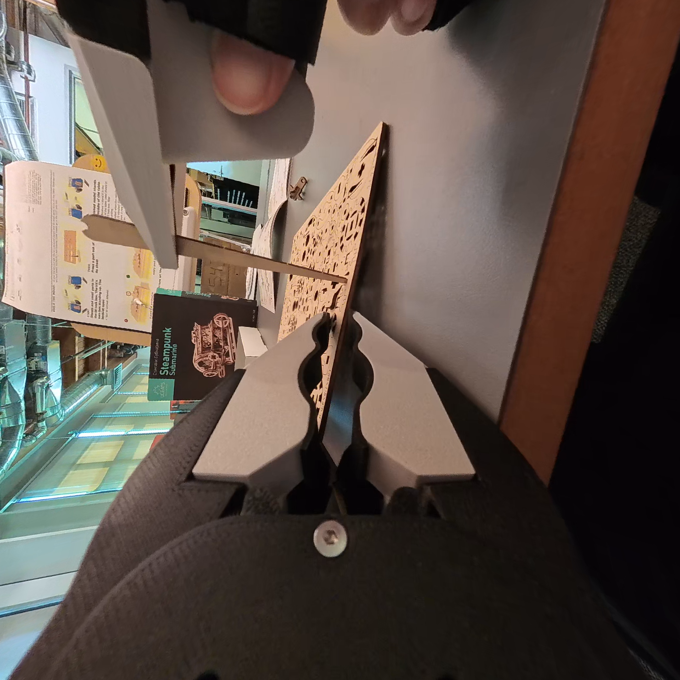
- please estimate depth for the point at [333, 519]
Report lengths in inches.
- 2.1 in.
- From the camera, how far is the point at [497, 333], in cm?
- 8.1 cm.
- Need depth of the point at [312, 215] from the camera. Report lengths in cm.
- 24.1 cm.
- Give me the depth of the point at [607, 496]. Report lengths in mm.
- 149 mm.
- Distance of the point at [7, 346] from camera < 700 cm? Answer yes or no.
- Yes.
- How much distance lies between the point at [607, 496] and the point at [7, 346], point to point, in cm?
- 437.7 cm.
